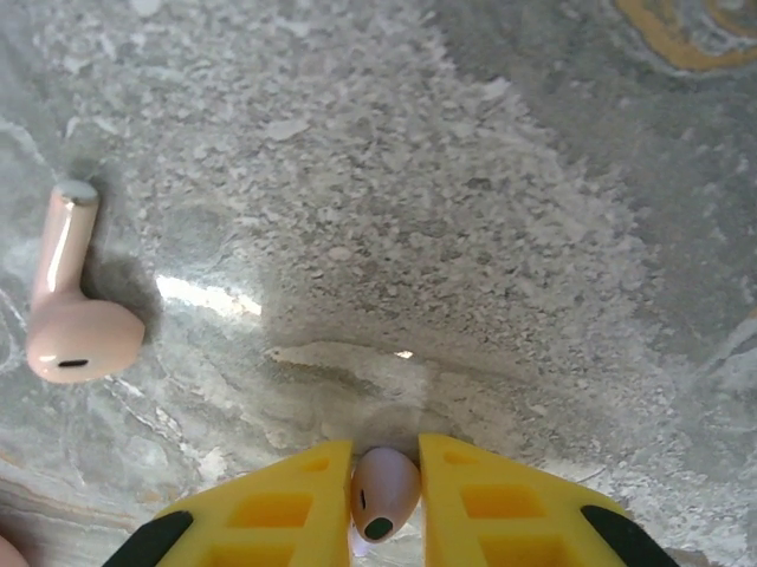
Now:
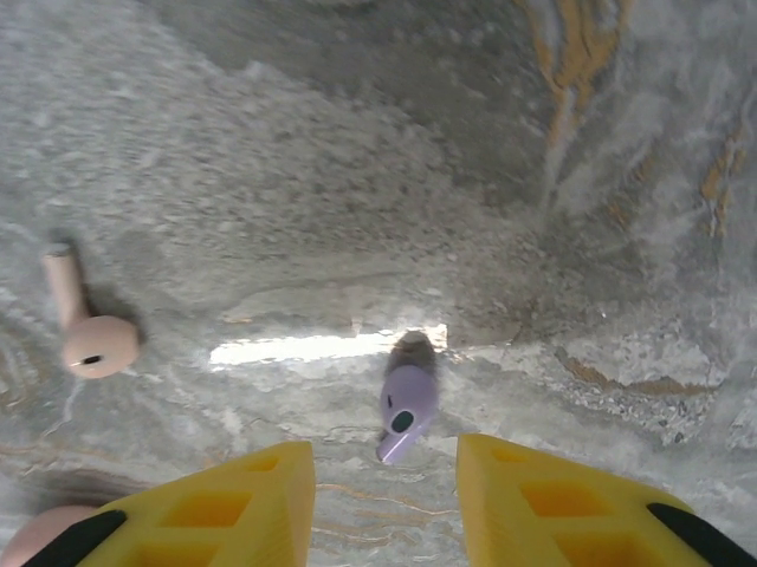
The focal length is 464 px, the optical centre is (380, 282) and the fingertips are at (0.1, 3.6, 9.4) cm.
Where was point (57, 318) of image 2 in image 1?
[25, 276]
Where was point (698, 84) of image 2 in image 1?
out of view
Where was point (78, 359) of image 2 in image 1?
[55, 356]
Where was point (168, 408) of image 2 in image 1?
[132, 427]
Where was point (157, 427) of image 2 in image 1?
[104, 443]
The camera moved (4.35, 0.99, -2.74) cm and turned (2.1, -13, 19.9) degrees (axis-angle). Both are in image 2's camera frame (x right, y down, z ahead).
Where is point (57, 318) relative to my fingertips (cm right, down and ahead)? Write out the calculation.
Match in image 1: (25, 276)
Lens distortion: small
Corrected for the turn = (25, 276) rotated by (-2.1, 13, -19.9) degrees = (185, 382)
Parallax in x = 185 - 57 = 128 px
Pixels from centre = 185 - 380 = -195 px
Depth = (focal length * move right - pixels from centre * move ahead) / parallax = (464 * 4.35 - (-195) * (-2.74)) / 128 = (2018.4 - 534.3) / 128 = 1484.1 / 128 = 11.6 cm
Right of the camera = (x - centre x) * depth / focal length = (57 - 380) * 11.6 / 464 = -8.1 cm
Down from the camera = (y - centre y) * depth / focal length = (318 - 282) * 11.6 / 464 = 0.9 cm
Offset = (right, down, depth) - fingertips = (-8.1, 0.9, 11.6) - (0.1, 3.6, 9.4) = (-8.2, -2.7, 2.2) cm
Is that point where the fingertips would close? no
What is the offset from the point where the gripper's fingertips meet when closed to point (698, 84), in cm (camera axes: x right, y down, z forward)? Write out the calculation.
Match in image 1: out of view, so can't triangulate
Depth by eye: about 8.1 cm
Right of the camera = (x - centre x) * depth / focal length = (698 - 380) * 8.1 / 464 = 5.6 cm
Down from the camera = (y - centre y) * depth / focal length = (84 - 282) * 8.1 / 464 = -3.5 cm
Offset = (right, down, depth) - fingertips = (5.6, -3.5, 8.1) - (0.1, 3.6, 9.4) = (5.5, -7.1, -1.3) cm
Is that point where the fingertips would close? no
